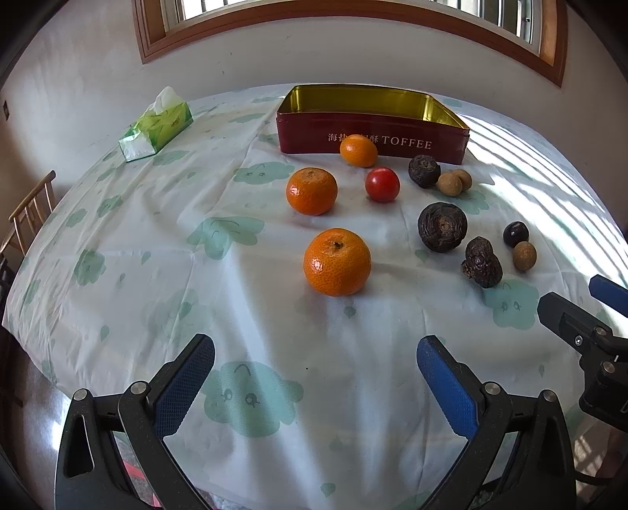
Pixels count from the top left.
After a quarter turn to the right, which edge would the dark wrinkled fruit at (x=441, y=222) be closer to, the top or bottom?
Bottom.
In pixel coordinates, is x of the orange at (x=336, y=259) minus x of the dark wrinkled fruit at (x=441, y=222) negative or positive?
Negative.
